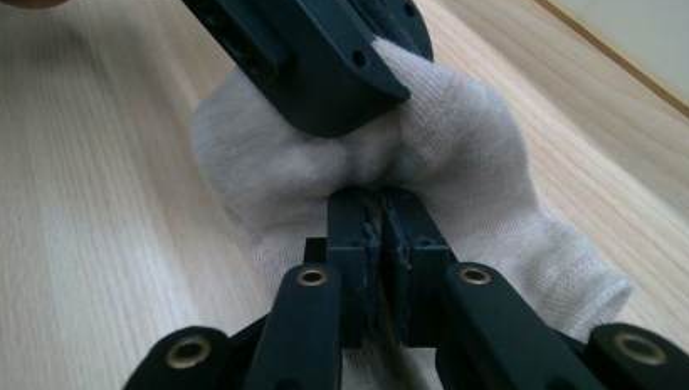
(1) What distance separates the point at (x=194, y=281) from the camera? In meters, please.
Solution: Maybe 0.107 m.
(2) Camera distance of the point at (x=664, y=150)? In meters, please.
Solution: It's about 0.136 m away.
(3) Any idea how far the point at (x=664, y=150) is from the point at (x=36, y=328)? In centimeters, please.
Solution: approx 21.4 cm
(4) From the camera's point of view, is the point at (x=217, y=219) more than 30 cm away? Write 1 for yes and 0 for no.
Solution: 0
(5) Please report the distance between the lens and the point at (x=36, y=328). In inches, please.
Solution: Close to 3.9 in.
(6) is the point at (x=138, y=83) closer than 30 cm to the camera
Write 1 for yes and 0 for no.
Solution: 1
